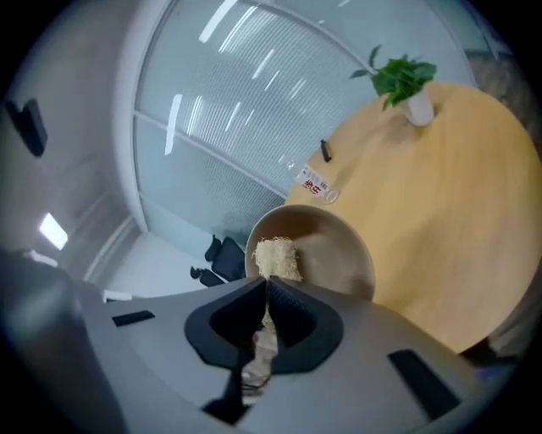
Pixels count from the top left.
Quick one: point (334, 109) or point (190, 109), which is farther out from the camera?
(1) point (334, 109)
(2) point (190, 109)
2
which is nearer, point (310, 179) or point (210, 170)
(1) point (210, 170)
(2) point (310, 179)
2
Relative to point (342, 108), how far back does point (231, 219) sit?
(1) 174.3 cm
(2) 86.7 cm
(3) 21.5 cm
(4) 43.2 cm
2
Work out how far point (238, 228) is from the camera's viewpoint.
(1) 95.7 cm
(2) 247.7 cm
(3) 154.0 cm
3
Between point (190, 109) and point (342, 108), how far is it?
(1) 254.3 cm
(2) 164.3 cm
(3) 68.6 cm
(4) 106.2 cm
4
How far apart are point (334, 109) and point (310, 179) in real space, point to point?
(1) 64.7 cm
(2) 42.3 cm
1
